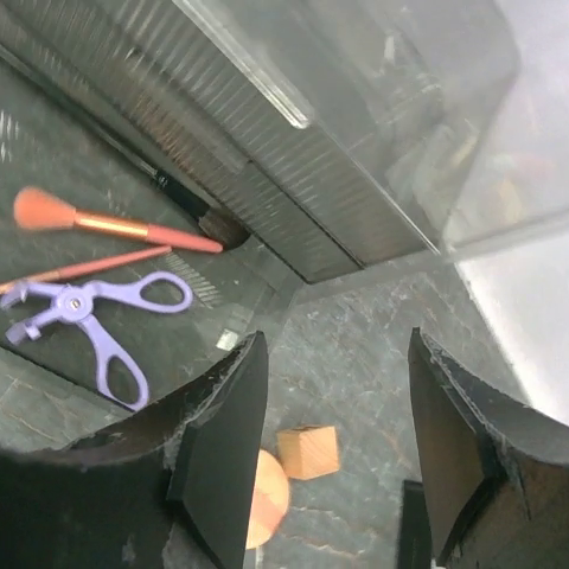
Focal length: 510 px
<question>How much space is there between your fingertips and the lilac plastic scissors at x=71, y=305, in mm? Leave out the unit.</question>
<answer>183</answer>
